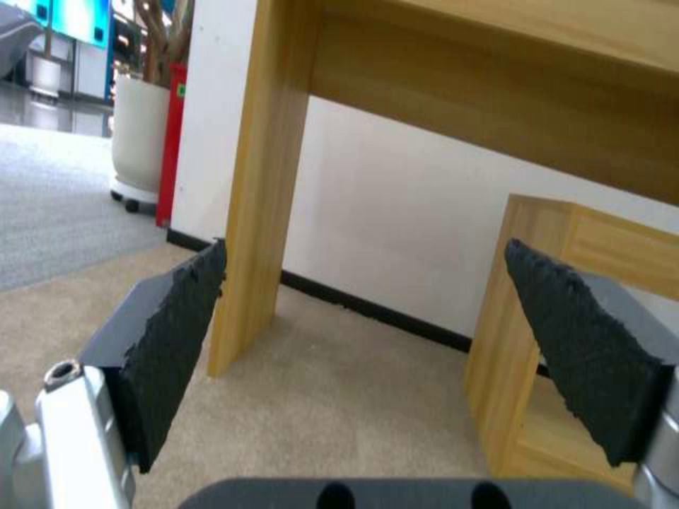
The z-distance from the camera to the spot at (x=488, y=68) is 0.94 m.
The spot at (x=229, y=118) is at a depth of 1.40 m.
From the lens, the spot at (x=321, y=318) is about 1.23 m away.
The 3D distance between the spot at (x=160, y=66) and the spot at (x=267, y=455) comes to 1.71 m.
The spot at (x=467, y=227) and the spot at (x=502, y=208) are 0.13 m apart.
